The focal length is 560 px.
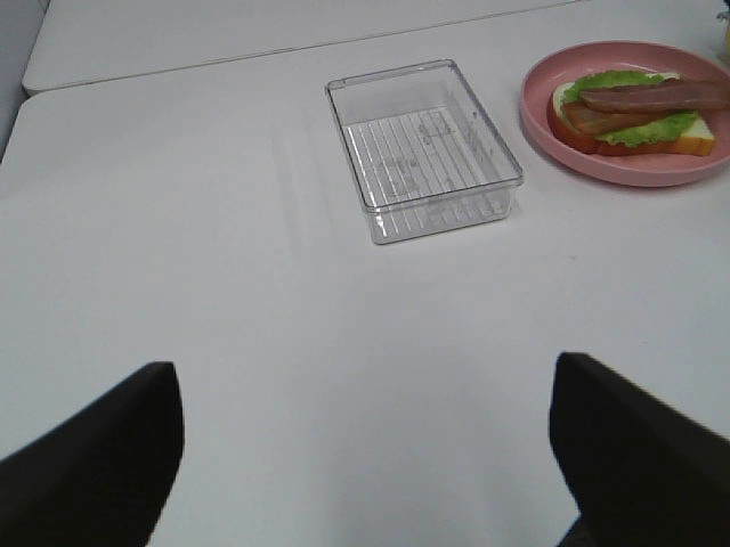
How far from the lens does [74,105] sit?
64.5 centimetres

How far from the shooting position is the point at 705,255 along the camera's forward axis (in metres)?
0.450

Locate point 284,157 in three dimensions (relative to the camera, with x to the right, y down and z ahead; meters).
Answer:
(-0.079, -0.091, 0.563)

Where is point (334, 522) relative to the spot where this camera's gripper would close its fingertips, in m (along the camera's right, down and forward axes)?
(-0.017, 0.130, 0.214)

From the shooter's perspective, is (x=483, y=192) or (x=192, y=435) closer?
(x=192, y=435)

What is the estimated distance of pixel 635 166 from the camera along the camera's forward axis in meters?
0.512

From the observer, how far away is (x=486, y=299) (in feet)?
1.427

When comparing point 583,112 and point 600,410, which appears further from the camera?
point 583,112

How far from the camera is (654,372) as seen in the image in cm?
38.6

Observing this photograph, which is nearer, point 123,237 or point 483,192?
point 483,192

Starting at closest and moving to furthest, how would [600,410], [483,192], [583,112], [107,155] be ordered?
[600,410] → [483,192] → [583,112] → [107,155]

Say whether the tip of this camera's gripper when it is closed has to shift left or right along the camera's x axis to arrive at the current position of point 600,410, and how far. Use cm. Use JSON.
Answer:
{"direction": "right", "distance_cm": 4.2}

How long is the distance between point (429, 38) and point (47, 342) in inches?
20.96

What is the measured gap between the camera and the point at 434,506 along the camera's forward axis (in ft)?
1.106

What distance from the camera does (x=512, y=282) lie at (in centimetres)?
44.4

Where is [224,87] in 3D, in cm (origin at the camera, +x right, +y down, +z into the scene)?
(-16.1, -18.7, 65.3)

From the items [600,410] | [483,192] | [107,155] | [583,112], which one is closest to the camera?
[600,410]

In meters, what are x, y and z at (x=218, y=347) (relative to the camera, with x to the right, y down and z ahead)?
(-0.108, 0.073, 0.420)

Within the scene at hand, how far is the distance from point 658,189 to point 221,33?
21.73 inches

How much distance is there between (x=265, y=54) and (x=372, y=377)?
46.5 cm

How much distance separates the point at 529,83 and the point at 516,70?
65 millimetres

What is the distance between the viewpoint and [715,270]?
0.440 metres

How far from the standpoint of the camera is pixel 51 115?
0.634 meters

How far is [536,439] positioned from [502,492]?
1.65 inches

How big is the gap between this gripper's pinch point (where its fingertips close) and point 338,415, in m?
0.271

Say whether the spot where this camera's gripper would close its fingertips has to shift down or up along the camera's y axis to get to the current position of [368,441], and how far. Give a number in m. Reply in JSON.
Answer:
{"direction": "down", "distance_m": 0.093}

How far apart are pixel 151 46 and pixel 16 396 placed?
486 mm
